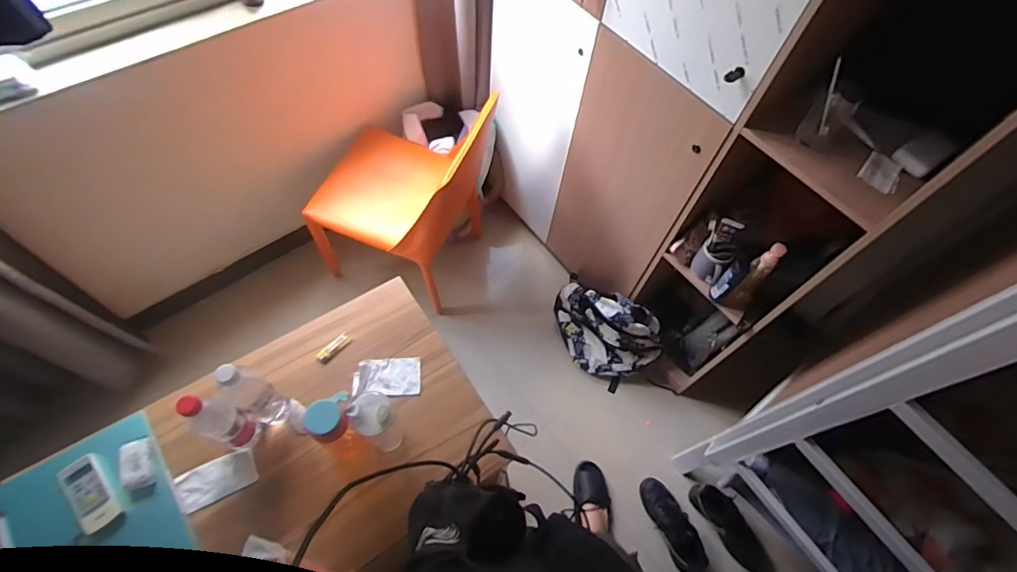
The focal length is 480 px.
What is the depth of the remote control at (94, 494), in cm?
83.8
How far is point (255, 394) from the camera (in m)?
0.831
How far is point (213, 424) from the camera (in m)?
0.808
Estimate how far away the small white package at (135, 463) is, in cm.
86.5
